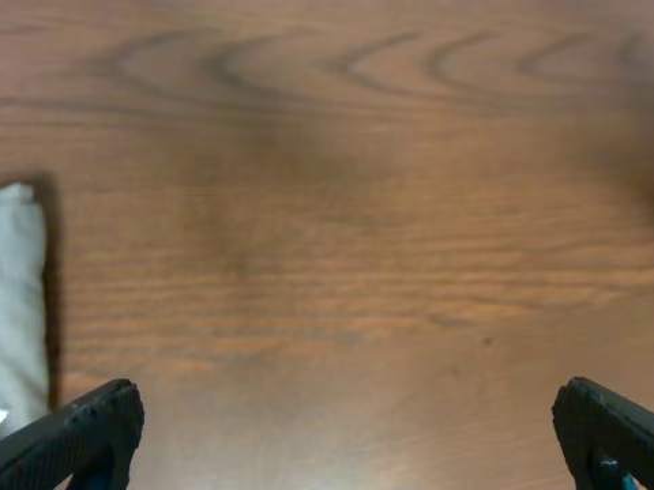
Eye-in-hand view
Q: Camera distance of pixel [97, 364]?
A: about 31.5 centimeters
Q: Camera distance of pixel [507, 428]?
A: about 35.1 centimeters
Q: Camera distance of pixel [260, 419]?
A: about 32.3 centimeters
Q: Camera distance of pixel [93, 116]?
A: about 35.8 centimeters
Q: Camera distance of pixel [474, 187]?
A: about 40.1 centimeters
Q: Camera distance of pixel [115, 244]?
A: about 33.7 centimeters
